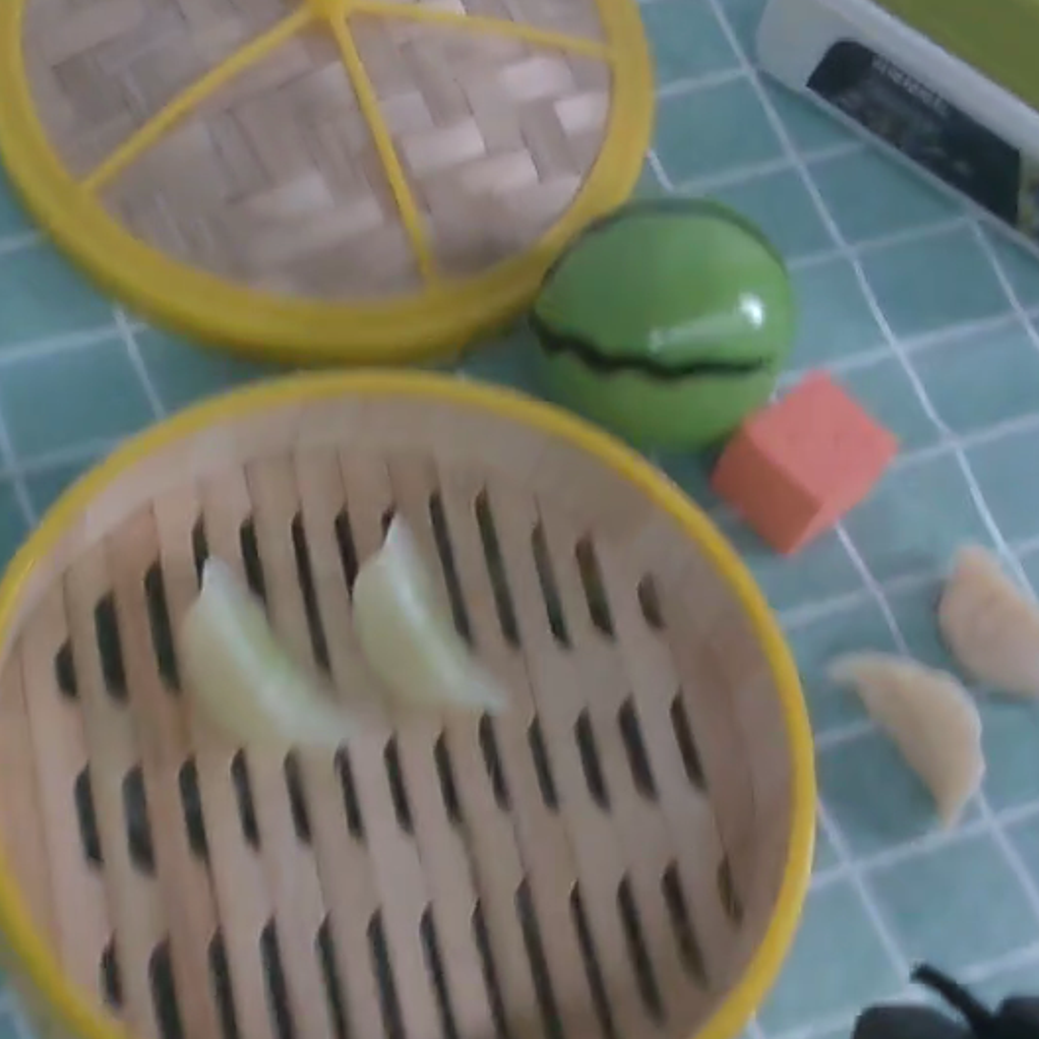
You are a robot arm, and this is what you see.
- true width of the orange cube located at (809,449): 4.5 cm.
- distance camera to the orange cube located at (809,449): 51.8 cm.
